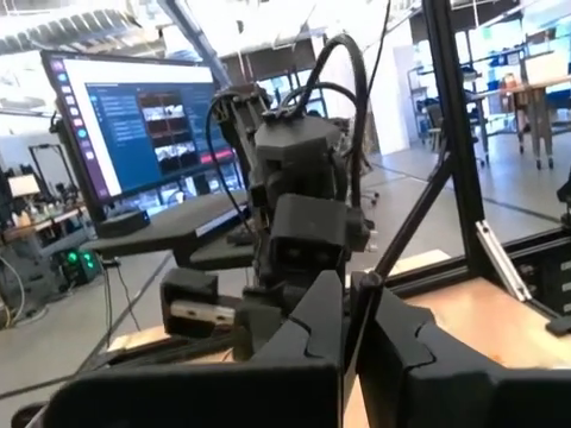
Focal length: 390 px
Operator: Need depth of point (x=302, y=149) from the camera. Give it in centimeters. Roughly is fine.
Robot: 27 cm
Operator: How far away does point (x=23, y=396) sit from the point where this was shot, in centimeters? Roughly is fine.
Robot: 237 cm
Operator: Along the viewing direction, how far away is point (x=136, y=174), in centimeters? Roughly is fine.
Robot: 122 cm
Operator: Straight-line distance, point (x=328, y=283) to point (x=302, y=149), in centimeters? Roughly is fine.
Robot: 19 cm
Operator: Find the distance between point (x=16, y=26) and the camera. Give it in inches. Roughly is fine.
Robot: 155 in
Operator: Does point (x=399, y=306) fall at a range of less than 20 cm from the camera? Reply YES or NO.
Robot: YES
